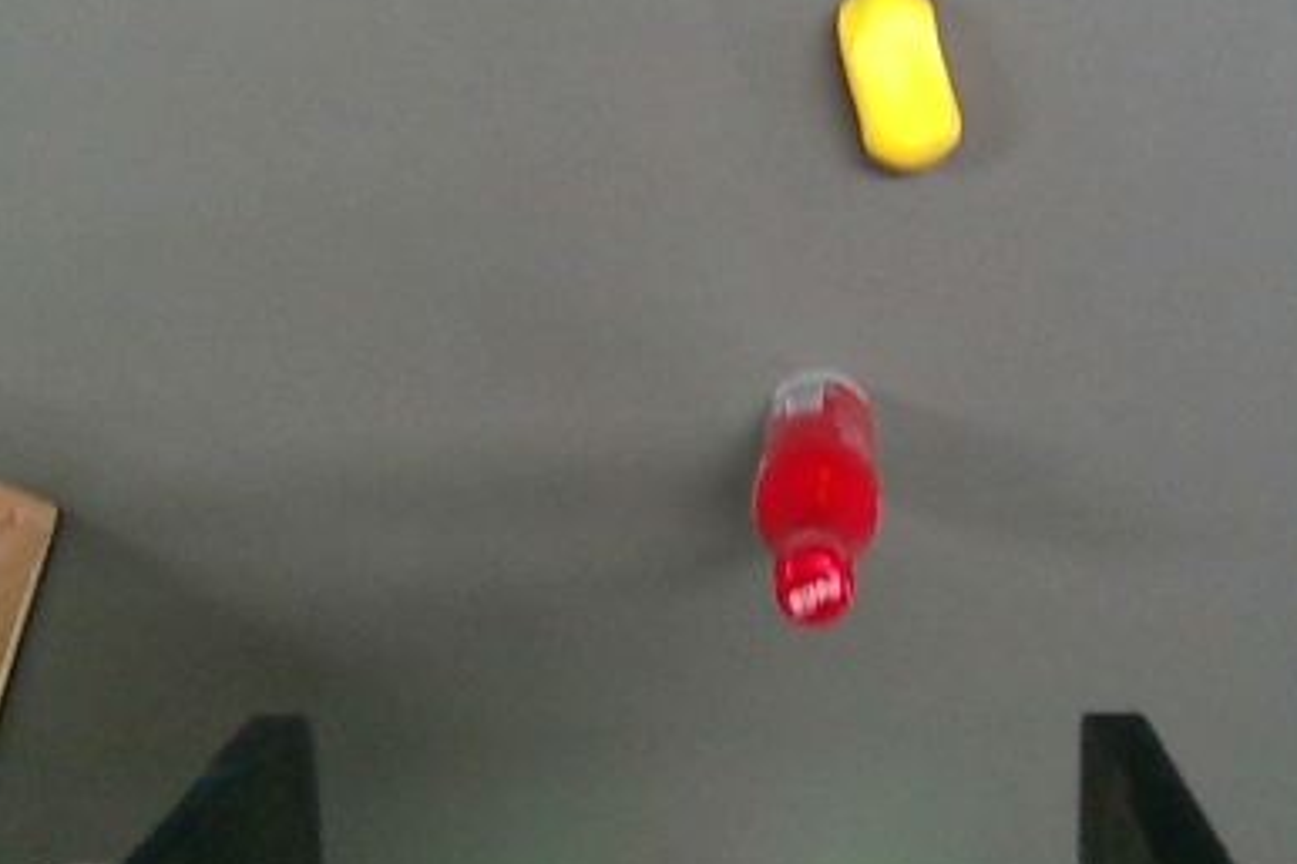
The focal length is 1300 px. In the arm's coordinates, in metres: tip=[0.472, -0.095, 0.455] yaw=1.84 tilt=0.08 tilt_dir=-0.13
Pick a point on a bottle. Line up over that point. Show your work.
Bottle: pixel (821, 502)
Going straight down, the gripper lands at: (781, 203)
Offset right in the image ≈ 0.016 m
Offset up in the image ≈ -0.095 m
Image right, in the arm's axes = (cos(yaw), sin(yaw)) = (cos(1.84), sin(1.84)) = (-0.266, 0.964)
Image up, in the arm's axes = (-sin(yaw), cos(yaw)) = (-0.964, -0.266)
Move = offset right * image right + offset up * image up = 0.016 * (-0.266, 0.964) + (-0.095) * (-0.964, -0.266) = (0.087, 0.041) m
New position = tip + move = (0.472, -0.095) + (0.087, 0.041) = (0.559, -0.054) m
Distance to move = sqrt(0.087^2 + 0.041^2) = 0.096 m
Lined up already (within 0.02 m)? 0.096 >= 0.02, so no
